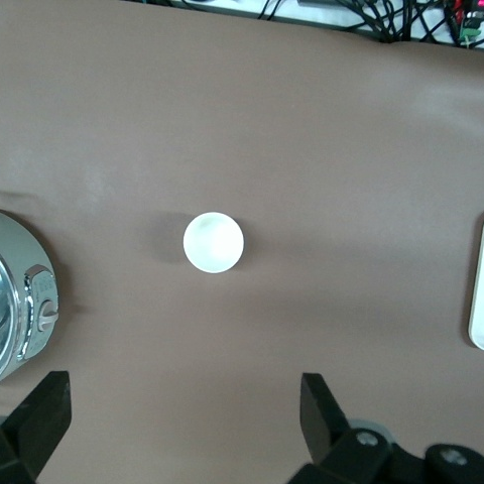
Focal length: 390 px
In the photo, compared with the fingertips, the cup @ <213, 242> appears higher.
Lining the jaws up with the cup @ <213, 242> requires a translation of 1.4 cm to the right and 3.6 cm up.
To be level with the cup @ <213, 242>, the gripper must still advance 35.6 cm.
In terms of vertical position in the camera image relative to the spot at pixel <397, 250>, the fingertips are further down.
